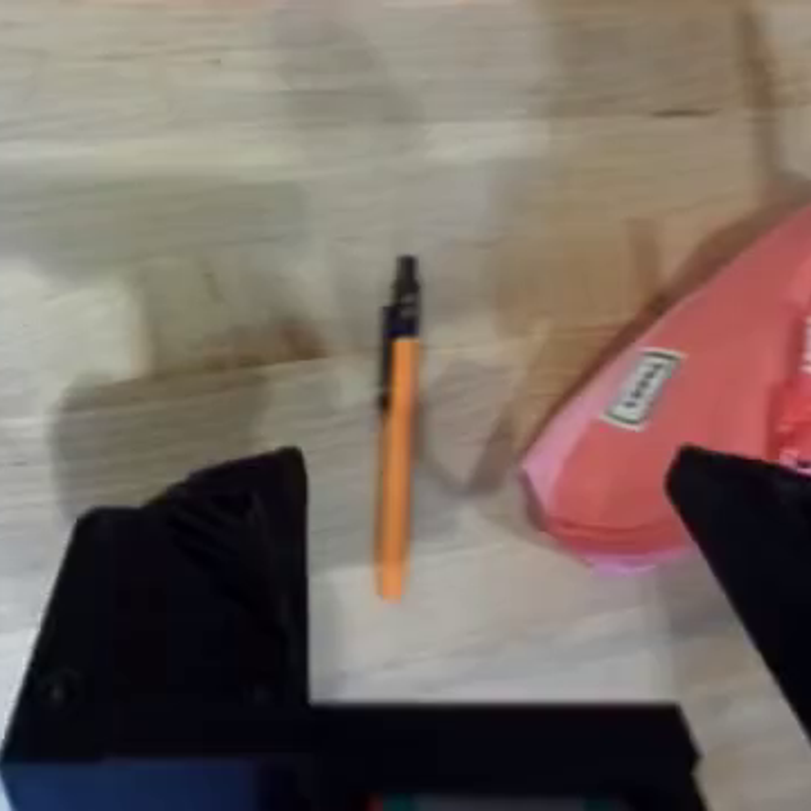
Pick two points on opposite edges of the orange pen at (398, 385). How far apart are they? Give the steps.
Actual size ≈ 14.3 cm
Edges: (389, 598), (404, 258)
Apparent size = sqrt((404 - 389)^2 + (598 - 258)^2) = 340 px
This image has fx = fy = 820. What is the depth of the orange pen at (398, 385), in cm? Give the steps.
Depth = focal length * actual size / apparent size = 820 * 14.3 / 340 = 34.5 cm
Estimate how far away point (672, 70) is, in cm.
36.6
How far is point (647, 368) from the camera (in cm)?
34.1
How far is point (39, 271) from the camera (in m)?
0.305
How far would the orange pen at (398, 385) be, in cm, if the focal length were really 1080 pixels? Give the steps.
Depth = focal length * actual size / apparent size = 1080 * 14.3 / 340 = 45.4 cm
